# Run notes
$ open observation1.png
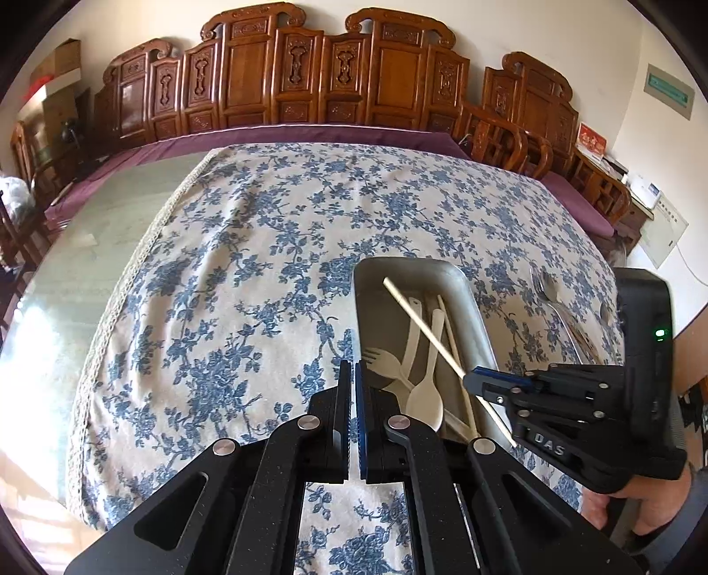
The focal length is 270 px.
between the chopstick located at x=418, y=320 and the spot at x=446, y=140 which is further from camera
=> The spot at x=446, y=140 is the farther one.
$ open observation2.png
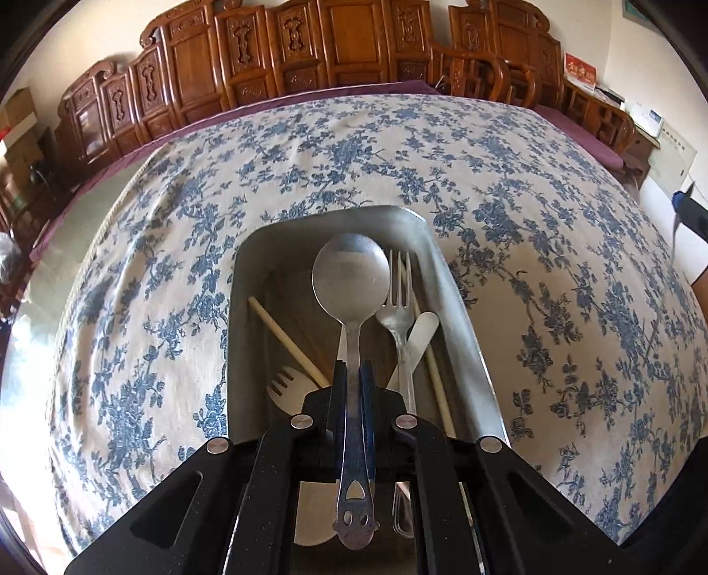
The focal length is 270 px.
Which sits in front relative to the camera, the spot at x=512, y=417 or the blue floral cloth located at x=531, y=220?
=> That's the spot at x=512, y=417.
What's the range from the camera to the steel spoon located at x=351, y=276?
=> Around 15.0 cm.
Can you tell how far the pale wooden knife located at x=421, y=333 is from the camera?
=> The camera is 16.4 cm from the pale wooden knife located at x=421, y=333.
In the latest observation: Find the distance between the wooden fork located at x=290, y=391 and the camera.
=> Roughly 14.7 cm from the viewpoint.
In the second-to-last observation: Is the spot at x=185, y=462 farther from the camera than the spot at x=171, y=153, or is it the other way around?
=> I think the spot at x=171, y=153.
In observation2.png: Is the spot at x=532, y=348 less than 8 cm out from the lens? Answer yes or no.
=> no
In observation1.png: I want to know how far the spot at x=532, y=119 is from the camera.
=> Roughly 100.3 cm from the viewpoint.
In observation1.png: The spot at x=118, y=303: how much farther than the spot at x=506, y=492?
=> The spot at x=118, y=303 sits 22.0 cm further back.
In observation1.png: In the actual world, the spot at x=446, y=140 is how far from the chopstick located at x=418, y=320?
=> approx 114.4 cm
